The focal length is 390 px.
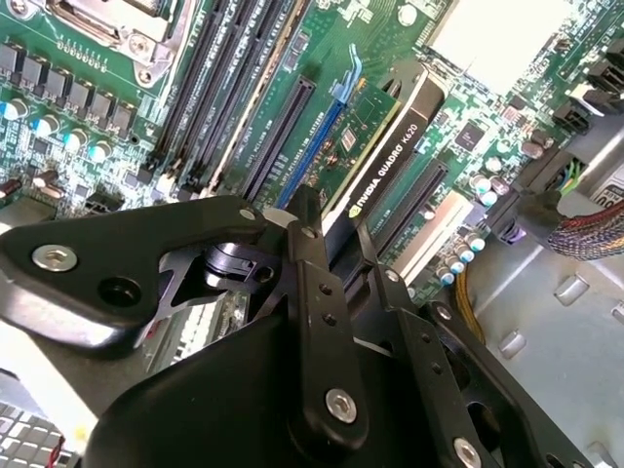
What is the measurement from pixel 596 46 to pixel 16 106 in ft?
0.899

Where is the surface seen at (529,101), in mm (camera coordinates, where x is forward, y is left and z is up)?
(191, -110, 66)

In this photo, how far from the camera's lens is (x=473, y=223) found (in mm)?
217

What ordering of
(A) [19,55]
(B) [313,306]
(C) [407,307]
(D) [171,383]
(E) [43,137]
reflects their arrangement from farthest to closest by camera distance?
(E) [43,137], (A) [19,55], (C) [407,307], (B) [313,306], (D) [171,383]

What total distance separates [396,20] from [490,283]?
0.146 meters

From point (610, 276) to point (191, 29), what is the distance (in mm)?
211

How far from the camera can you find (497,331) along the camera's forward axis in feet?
0.658

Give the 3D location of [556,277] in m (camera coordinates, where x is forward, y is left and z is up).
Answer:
(0.184, -0.118, -0.021)

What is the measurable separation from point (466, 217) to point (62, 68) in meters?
0.217

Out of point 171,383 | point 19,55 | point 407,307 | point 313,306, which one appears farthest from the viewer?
point 19,55

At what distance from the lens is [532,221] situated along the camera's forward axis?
0.518 feet

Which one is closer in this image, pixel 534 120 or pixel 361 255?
pixel 361 255

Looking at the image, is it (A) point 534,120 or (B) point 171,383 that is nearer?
(B) point 171,383

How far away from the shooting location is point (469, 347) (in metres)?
0.105

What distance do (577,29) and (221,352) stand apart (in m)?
0.211

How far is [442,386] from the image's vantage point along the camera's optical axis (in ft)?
0.256

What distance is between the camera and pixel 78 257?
0.068m

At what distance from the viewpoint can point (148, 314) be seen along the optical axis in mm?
66

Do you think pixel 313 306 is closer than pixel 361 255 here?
Yes

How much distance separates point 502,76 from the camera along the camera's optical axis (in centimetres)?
18.0

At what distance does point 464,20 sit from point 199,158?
140 millimetres

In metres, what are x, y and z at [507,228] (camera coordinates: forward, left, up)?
(0.198, -0.102, 0.002)

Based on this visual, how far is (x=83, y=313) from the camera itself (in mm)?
61
